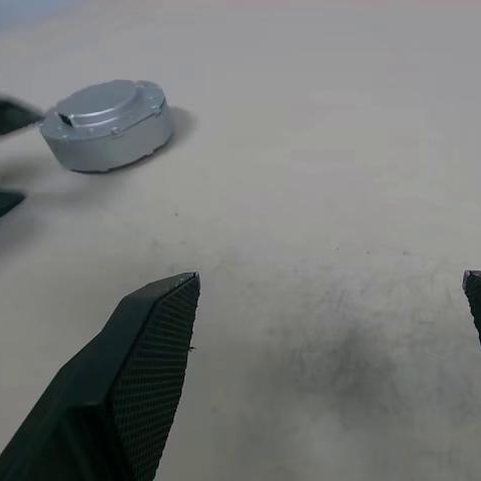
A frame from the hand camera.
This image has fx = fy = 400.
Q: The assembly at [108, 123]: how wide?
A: Roughly 7.9 cm.
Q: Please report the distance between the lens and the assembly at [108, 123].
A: Roughly 24.6 cm.
